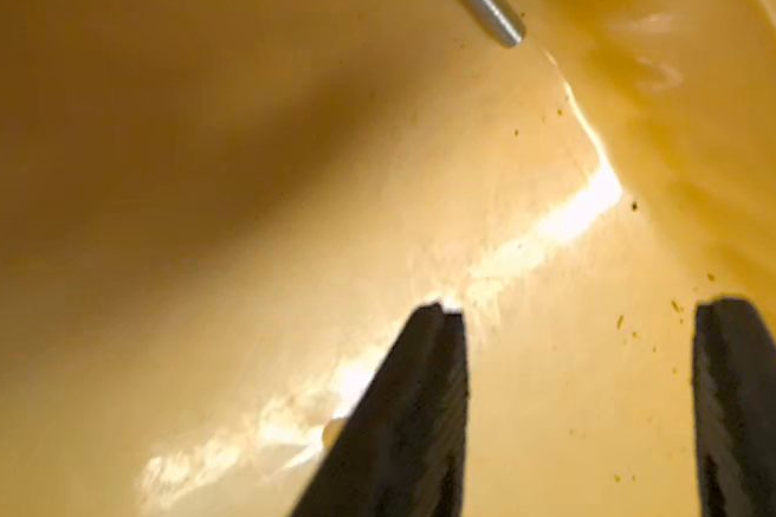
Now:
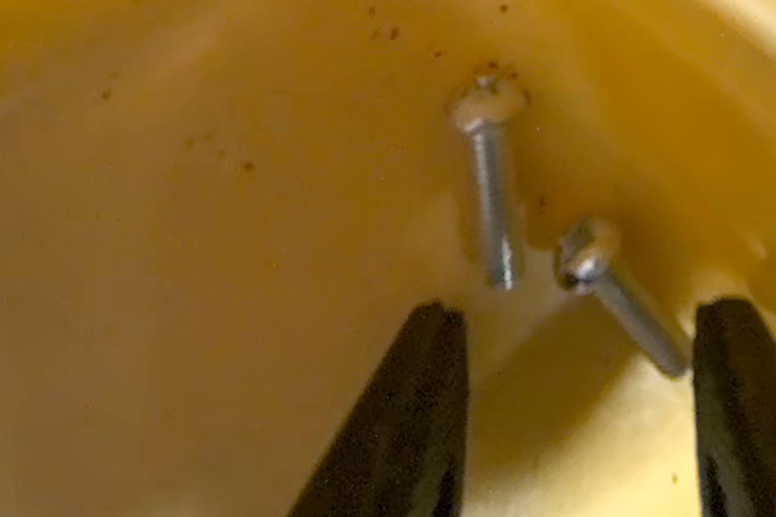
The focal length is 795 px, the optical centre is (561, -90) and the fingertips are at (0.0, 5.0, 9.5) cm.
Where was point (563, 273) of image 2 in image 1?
out of view
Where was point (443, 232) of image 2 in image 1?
out of view
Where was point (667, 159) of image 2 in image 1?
out of view
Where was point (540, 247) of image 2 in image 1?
out of view
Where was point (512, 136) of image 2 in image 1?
out of view
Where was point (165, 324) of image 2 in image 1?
[131, 18]
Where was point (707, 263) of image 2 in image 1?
out of view
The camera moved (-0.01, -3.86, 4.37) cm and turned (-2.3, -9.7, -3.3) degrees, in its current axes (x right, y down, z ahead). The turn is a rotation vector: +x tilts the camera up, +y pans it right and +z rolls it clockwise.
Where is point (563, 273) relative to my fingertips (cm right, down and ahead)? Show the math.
Match in image 1: out of view, so can't triangulate
Estimated depth ≈ 9.9 cm
Right of the camera ≈ 0.0 cm
Down from the camera ≈ 4.2 cm
From the fingertips = (right, down, depth) - fingertips = (0.0, 4.2, 9.9) - (0.0, 5.0, 9.5) = (0.0, -0.8, 0.4) cm
Between the fingers? maybe
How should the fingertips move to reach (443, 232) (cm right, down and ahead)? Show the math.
Match in image 1: out of view, so can't triangulate
Estimated depth ≈ 9.8 cm
Right of the camera ≈ -1.5 cm
Down from the camera ≈ 3.7 cm
From the fingertips = (right, down, depth) - fingertips = (-1.5, 3.7, 9.8) - (0.0, 5.0, 9.5) = (-1.5, -1.3, 0.3) cm
Between the fingers? maybe
